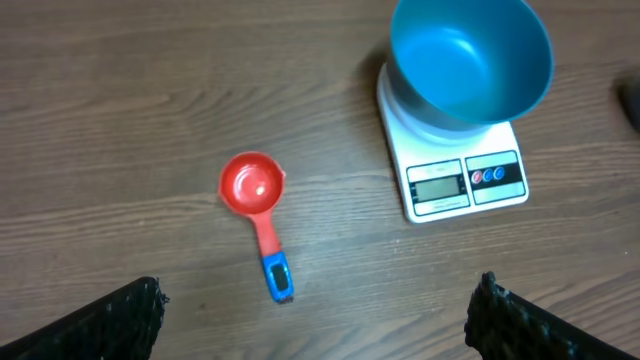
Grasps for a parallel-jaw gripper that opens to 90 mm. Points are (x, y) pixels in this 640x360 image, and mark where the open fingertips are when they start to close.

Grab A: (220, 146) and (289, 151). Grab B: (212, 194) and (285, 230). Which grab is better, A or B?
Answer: B

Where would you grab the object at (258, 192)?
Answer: [[229, 225], [297, 181]]

